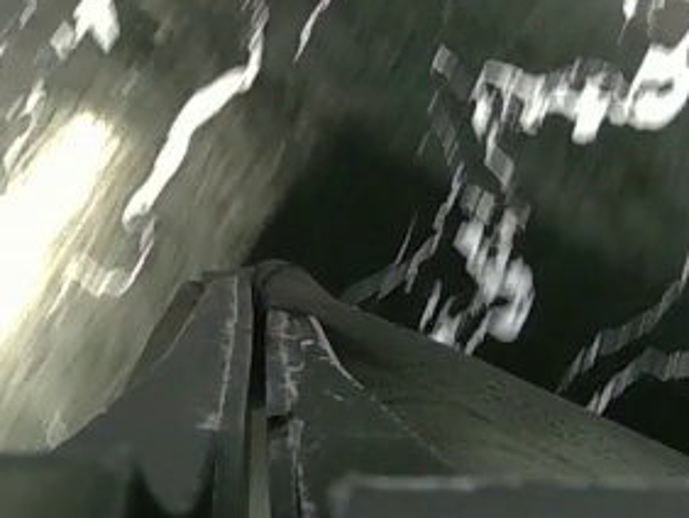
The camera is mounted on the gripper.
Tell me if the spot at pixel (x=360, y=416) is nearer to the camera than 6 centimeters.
no
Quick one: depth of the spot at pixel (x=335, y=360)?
11.5 centimeters
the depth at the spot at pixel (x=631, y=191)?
26.4 centimeters
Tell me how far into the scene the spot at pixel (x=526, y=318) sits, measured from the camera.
26.6 centimeters
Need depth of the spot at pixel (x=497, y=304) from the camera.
26.5 centimeters
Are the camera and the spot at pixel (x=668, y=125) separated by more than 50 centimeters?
no
